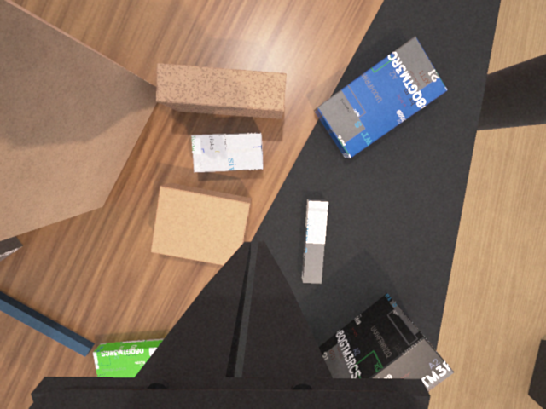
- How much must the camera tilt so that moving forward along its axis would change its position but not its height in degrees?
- About 81°
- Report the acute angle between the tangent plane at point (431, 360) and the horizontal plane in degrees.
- About 0°
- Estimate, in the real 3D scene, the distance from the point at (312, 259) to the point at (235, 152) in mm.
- About 107 millimetres
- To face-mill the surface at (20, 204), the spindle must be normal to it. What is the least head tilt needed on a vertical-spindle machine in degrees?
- About 90°
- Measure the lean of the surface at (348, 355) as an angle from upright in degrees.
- About 0°
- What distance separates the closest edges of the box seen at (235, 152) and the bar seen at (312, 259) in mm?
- About 45 millimetres
